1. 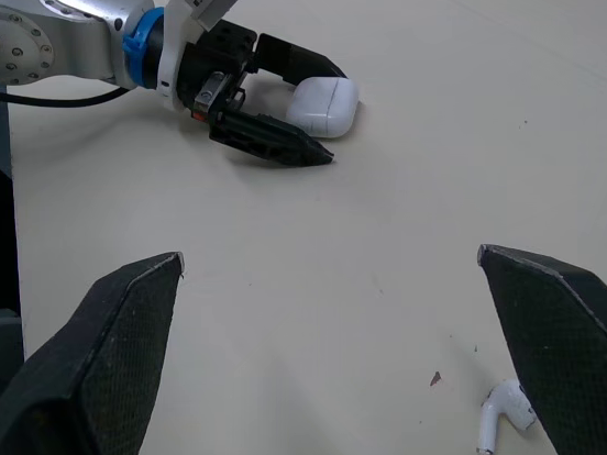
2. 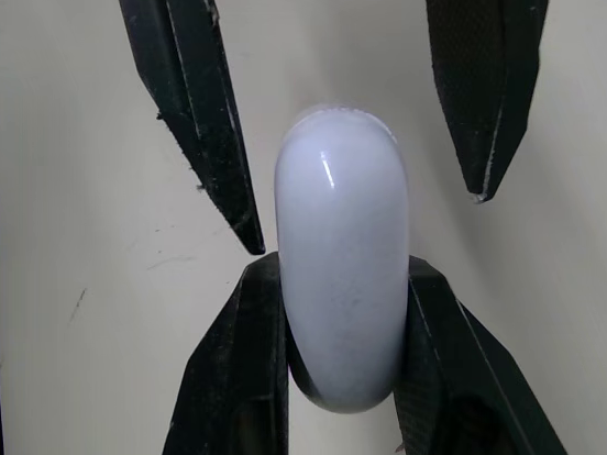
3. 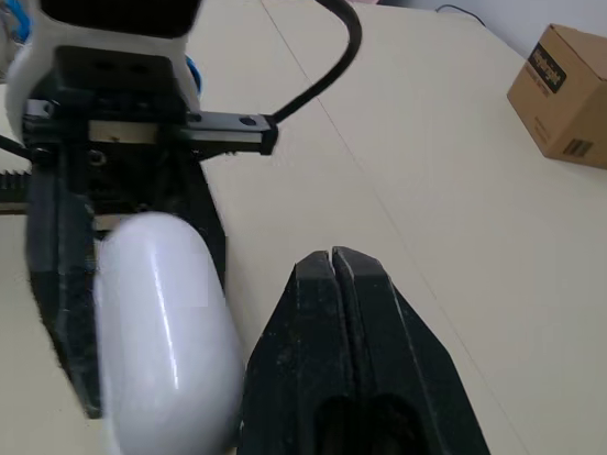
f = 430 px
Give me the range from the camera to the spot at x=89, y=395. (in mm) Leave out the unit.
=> 78
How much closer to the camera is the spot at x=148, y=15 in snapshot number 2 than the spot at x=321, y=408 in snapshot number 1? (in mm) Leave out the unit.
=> 111
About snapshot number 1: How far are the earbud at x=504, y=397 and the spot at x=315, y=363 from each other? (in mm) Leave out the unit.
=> 78
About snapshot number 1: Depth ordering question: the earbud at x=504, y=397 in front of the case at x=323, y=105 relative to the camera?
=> Yep.
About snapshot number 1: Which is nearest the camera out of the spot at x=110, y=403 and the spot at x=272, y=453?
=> spot at x=110, y=403
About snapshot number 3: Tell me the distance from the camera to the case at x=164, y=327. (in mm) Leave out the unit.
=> 68
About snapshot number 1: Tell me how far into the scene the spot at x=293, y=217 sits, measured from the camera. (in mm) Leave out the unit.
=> 251
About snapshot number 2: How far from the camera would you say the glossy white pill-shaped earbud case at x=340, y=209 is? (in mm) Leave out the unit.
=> 61
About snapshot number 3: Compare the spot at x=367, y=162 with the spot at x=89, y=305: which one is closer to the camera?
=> spot at x=89, y=305
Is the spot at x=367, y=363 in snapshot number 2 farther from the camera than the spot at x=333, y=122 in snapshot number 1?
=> Nope.
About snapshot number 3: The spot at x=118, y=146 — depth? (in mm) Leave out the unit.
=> 132
